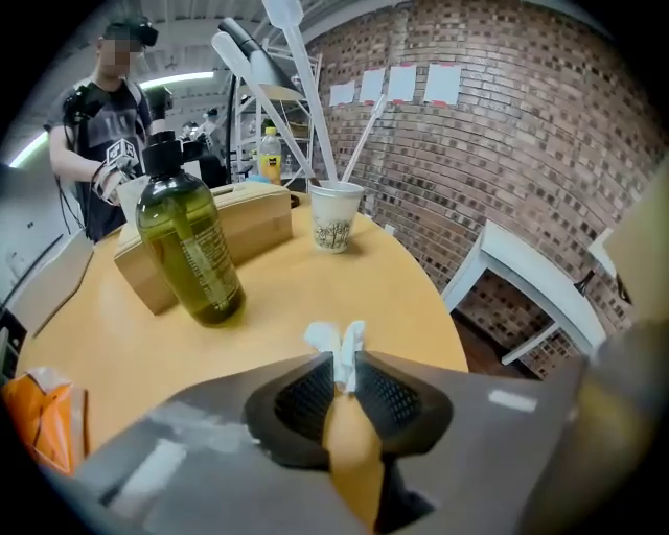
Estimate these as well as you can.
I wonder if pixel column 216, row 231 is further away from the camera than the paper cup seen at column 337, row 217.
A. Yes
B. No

B

